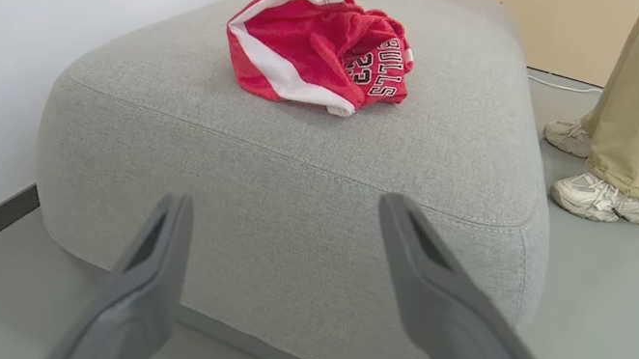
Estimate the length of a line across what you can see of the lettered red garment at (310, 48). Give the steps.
Actual size ≈ 17.6 cm
Endpoints: (235, 69), (401, 25)
Size in pixels = √((401 - 235)² + (69 - 25)²) = 172 px
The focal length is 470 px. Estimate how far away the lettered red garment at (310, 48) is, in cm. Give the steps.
Depth = focal length × actual size / size in pixels = 470 × 17.6 / 172 = 48.1 cm
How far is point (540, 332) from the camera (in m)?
0.754
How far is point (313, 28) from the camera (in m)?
0.467
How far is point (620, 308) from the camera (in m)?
0.830
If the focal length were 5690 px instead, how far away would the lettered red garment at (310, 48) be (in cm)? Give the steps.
Depth = focal length × actual size / size in pixels = 5690 × 17.6 / 172 = 582.2 cm
